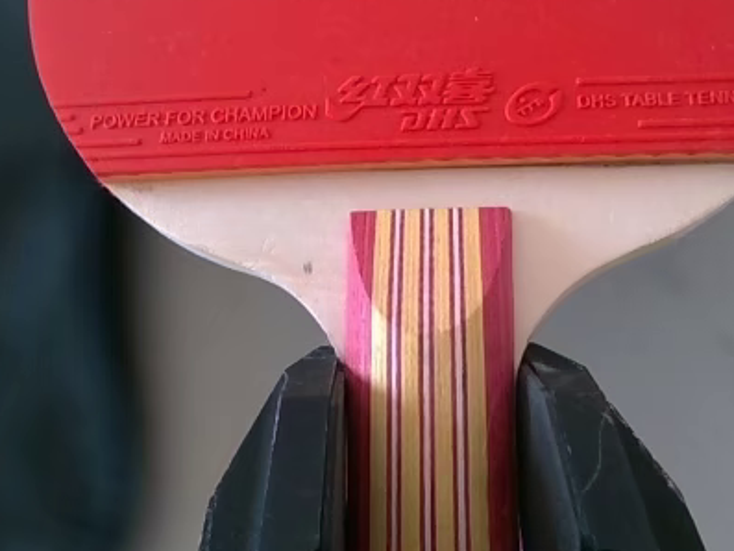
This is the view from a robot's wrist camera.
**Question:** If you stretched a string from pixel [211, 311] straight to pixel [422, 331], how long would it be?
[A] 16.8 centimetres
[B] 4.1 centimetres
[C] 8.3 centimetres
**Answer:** [C] 8.3 centimetres

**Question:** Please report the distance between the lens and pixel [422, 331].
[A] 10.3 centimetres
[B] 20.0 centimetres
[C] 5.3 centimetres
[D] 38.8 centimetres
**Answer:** [A] 10.3 centimetres

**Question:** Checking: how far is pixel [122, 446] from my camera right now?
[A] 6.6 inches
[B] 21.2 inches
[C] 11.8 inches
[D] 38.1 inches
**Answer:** [A] 6.6 inches

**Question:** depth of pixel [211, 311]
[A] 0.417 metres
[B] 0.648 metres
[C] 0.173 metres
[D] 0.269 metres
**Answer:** [C] 0.173 metres

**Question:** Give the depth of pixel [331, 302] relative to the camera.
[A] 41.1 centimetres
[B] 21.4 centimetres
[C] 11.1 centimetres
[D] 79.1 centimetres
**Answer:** [C] 11.1 centimetres

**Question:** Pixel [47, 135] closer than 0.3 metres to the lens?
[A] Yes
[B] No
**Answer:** [A] Yes

